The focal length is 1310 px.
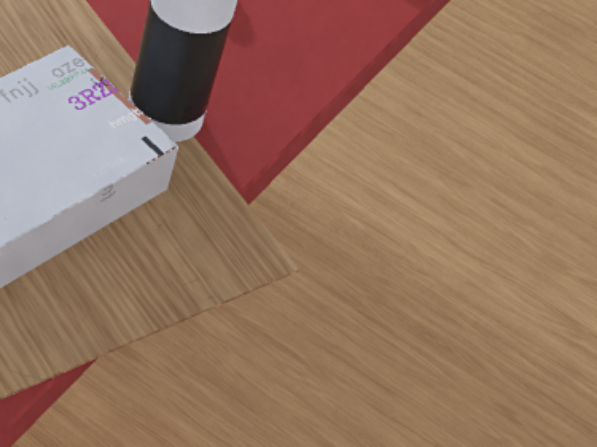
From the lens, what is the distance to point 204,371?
5.884 ft

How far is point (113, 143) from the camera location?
706 mm

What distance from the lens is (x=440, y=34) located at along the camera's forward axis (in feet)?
7.82

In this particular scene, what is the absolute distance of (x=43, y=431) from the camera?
5.479 feet

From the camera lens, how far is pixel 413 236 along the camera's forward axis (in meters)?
2.05

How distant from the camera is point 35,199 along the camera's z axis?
0.67 meters

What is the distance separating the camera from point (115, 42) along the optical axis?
813mm
